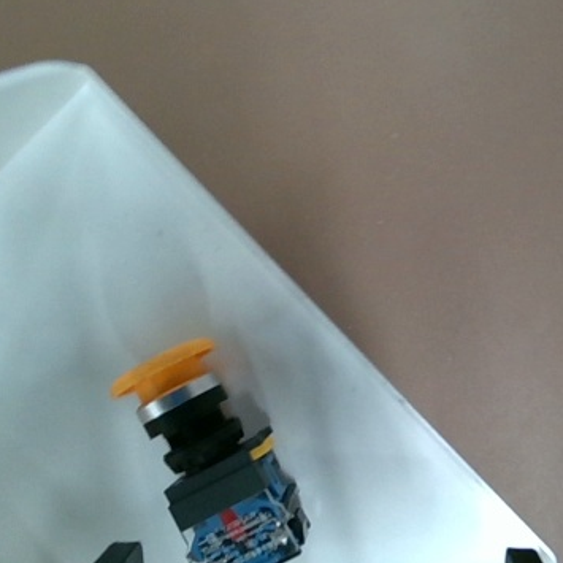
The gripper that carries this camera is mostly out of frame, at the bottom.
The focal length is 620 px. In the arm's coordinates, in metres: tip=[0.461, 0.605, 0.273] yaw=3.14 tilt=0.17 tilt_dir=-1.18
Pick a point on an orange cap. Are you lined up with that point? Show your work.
Orange cap: at (178, 367)
Spot straight below the gripper: (352, 501)
Error right in the image ≈ -0.058 m
Error up in the image ≈ 0.053 m
Image right, in the arm's axes = (cos(yaw), sin(yaw)) = (cos(3.14), sin(3.14)) = (-1.000, 0.002)
Image up, in the arm's axes = (-sin(yaw), cos(yaw)) = (-0.002, -1.000)
Move = error right · image right + error up · image up = -0.058 · (-1.000, 0.002) + 0.053 · (-0.002, -1.000) = (0.058, -0.053) m
Target = tip + move = (0.461, 0.605) + (0.058, -0.053) = (0.519, 0.552) m
Distance to move = √(0.058² + (-0.053)²) = 0.079 m
Lined up (within 0.02 m)? 0.079 ≥ 0.02, so no
